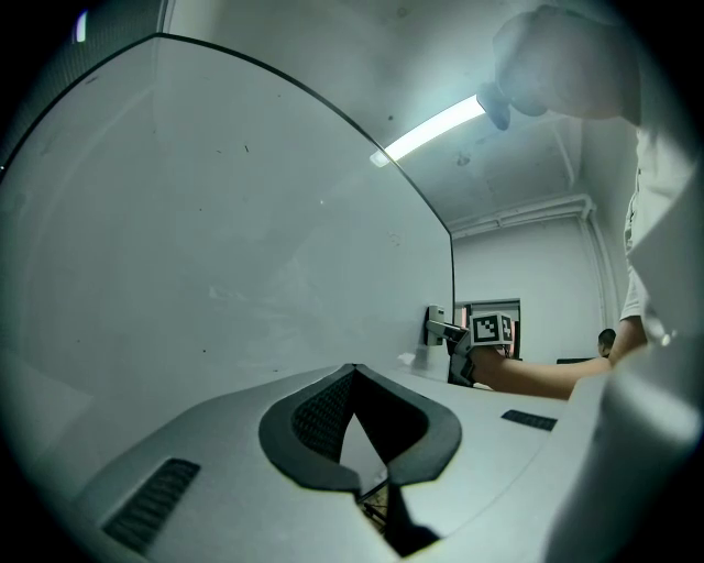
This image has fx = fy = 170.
Query: how far away is the surface at (272, 178) from the camera in this shot
Result: about 19.2 centimetres
Query: how far away is the surface at (329, 265) from the camera in this shot
Result: about 24.1 centimetres
Query: how far away is the surface at (413, 236) from the camera in this shot
Result: about 43.8 centimetres
Query: how far away is the surface at (416, 142) from the camera in this shot
Result: about 125.4 centimetres
